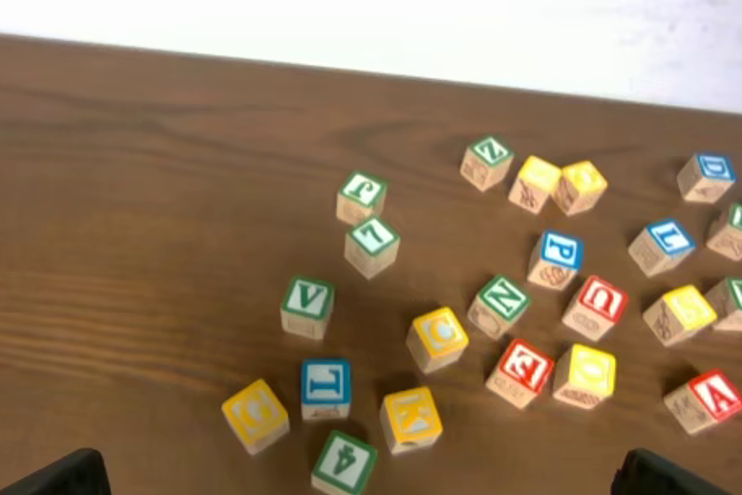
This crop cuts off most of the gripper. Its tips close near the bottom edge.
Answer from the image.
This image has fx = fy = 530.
Would lining up on the blue-faced cube at [557, 254] mean heading right?
Answer: yes
Would lining up on the yellow block at [438, 328] mean heading right?
Answer: yes
By how much should the gripper move forward to bring its tips level with the blue-faced cube at [557, 254]?
Answer: 0.300 m
